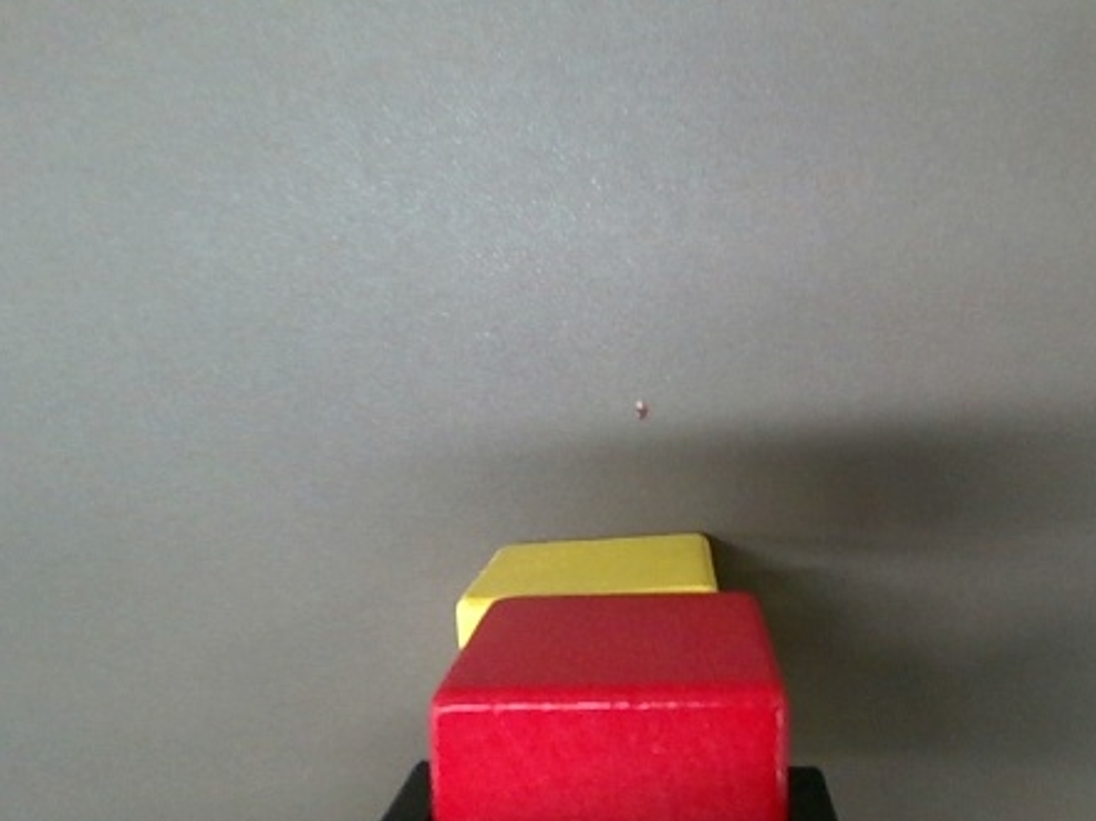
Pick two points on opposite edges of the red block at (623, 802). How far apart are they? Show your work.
Actual size ≈ 4.9 cm
Opposite edges: (436, 807), (785, 798)
Size in pixels = √((785 - 436)² + (807 - 798)²) = 349 px
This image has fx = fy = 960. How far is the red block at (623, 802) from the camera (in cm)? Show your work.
Distance from the camera = focal length × actual size / size in pixels = 960 × 4.9 / 349 = 13.5 cm
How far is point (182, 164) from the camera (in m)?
0.215
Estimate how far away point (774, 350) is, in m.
0.223
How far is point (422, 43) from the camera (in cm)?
21.3
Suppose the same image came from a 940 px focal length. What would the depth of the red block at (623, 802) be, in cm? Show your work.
Distance from the camera = focal length × actual size / size in pixels = 940 × 4.9 / 349 = 13.2 cm
